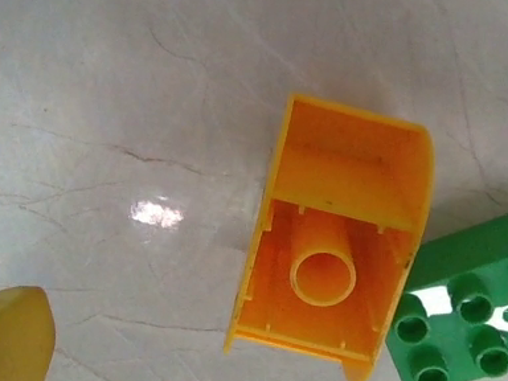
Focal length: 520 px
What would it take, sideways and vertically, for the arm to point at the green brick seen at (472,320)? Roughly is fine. 47 millimeters right, 28 millimeters down
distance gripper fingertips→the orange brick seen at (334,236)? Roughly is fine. 28 millimeters
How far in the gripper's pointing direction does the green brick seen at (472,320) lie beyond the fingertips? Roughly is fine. 24 millimeters
